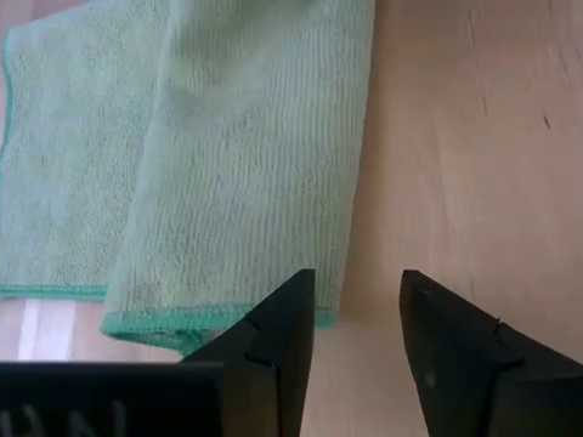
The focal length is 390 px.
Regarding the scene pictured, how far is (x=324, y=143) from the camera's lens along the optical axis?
0.13 m

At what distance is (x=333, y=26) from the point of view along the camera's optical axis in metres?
0.14

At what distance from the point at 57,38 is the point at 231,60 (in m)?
0.16

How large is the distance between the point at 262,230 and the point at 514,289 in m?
0.08

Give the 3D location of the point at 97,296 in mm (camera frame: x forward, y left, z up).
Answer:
(198, 93, -38)

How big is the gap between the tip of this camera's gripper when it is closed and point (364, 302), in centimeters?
2.7

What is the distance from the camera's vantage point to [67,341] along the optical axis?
206mm

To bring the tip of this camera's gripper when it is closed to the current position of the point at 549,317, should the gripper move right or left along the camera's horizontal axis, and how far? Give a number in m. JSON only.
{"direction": "right", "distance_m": 0.054}

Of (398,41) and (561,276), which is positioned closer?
(561,276)

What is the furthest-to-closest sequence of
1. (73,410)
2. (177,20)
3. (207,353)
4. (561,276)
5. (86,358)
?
1. (86,358)
2. (177,20)
3. (561,276)
4. (207,353)
5. (73,410)

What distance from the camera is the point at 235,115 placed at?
148 mm

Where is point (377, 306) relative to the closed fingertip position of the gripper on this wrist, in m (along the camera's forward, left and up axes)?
(0.022, -0.010, -0.009)

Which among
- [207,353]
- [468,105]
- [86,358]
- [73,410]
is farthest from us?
[86,358]

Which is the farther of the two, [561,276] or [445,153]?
[445,153]

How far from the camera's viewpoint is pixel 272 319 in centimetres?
7.5

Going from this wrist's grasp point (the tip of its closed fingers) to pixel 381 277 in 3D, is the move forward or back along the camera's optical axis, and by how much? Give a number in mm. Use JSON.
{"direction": "forward", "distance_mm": 24}

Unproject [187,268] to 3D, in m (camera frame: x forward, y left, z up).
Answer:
(0.135, 0.034, -0.017)

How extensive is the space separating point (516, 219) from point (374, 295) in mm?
51

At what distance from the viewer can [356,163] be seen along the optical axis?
13.3 cm

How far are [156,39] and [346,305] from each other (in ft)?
0.58

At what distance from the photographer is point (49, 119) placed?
0.25 m

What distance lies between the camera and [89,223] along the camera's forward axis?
0.21 meters

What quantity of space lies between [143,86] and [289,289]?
0.17m

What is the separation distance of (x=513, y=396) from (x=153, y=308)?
0.374ft

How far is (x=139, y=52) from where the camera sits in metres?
0.22

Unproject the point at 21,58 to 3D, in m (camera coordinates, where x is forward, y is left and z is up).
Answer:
(0.268, 0.174, 0.103)
